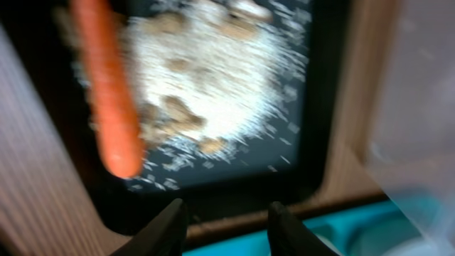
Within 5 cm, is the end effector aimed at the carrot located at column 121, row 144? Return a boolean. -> false
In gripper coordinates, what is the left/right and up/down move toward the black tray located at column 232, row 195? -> The gripper should go 0.005 m right and 0.091 m down.
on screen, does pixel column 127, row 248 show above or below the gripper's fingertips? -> In the 2D image, pixel column 127, row 248 is below the gripper's fingertips.
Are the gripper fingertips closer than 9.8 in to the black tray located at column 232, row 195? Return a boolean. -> true
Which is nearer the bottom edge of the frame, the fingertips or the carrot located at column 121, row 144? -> The fingertips are closer to the bottom edge than the carrot located at column 121, row 144.
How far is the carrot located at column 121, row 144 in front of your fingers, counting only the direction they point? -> Still 0.068 m.
